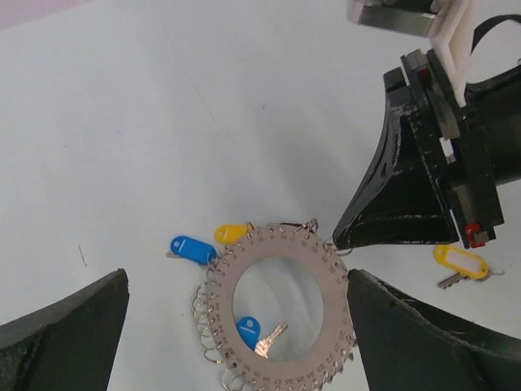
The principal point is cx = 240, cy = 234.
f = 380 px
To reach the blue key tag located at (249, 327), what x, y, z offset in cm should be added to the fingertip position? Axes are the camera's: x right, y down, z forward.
(1.0, 6.7, 19.3)
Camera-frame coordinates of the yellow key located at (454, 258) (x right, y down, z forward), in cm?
(20.8, 2.3, 36.3)
